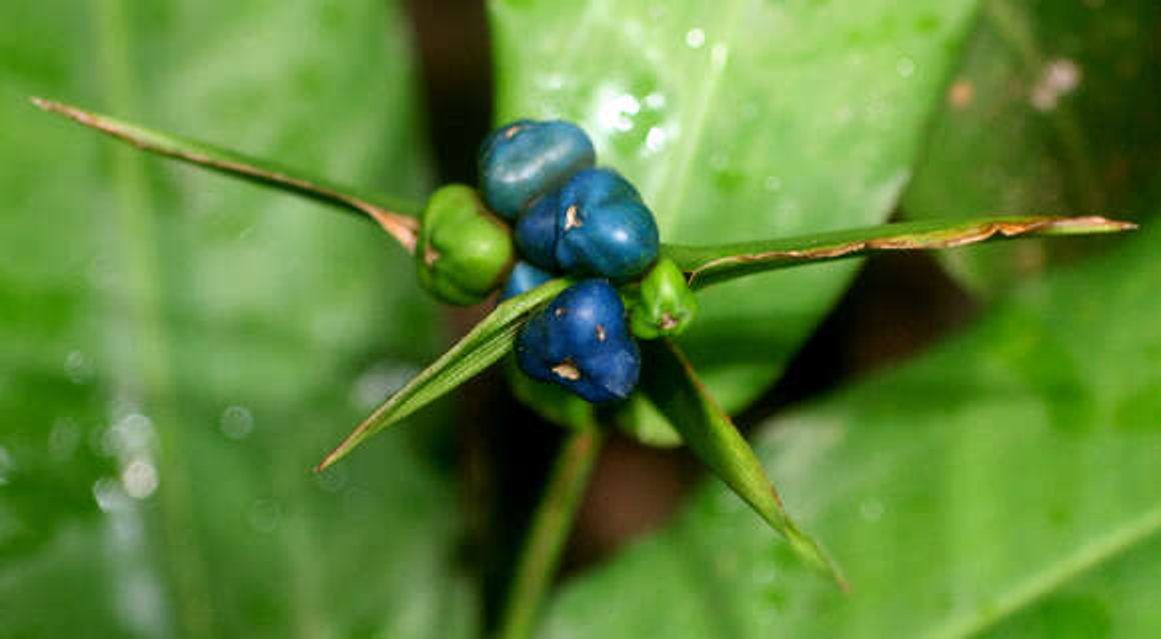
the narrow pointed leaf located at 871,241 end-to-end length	2.9 centimeters
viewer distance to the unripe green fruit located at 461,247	12.7 centimeters
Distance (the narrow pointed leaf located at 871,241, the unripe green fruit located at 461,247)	3.3 centimeters
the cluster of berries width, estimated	1.9 centimeters
